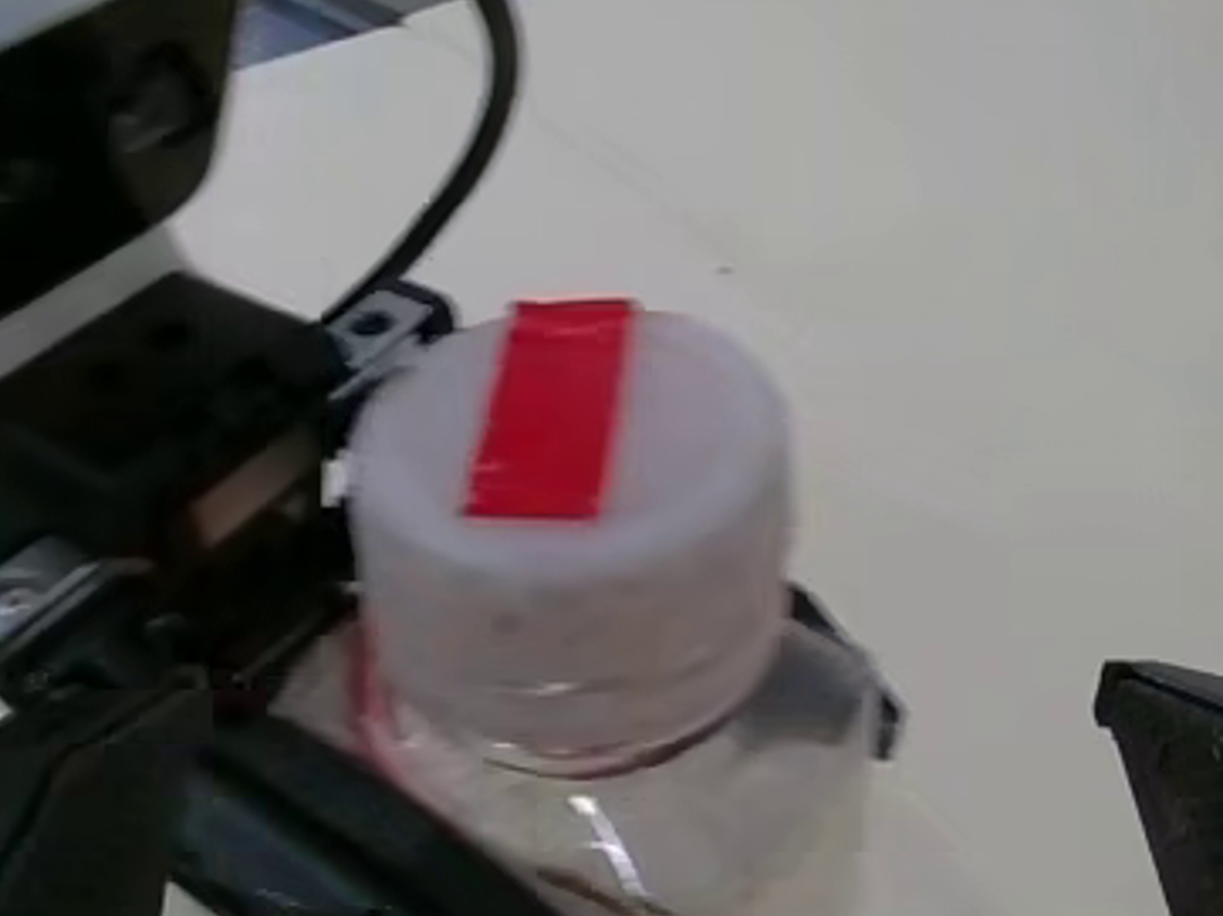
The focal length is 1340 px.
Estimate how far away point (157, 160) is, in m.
0.151
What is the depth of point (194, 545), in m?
0.161
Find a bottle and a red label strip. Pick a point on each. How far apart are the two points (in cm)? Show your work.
Bottle: pixel (599, 691), depth: about 11.4 cm
Red label strip: pixel (542, 464), depth: about 11.3 cm
Gap across the image: about 2.0 cm
Depth gap = 11.4 - 11.3 = 0.1 cm
Total distance = sqrt(gap across the image^2 + depth gap^2) = sqrt(2.0^2 + 0.1^2) = 2.0 cm
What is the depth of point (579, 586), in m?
0.107
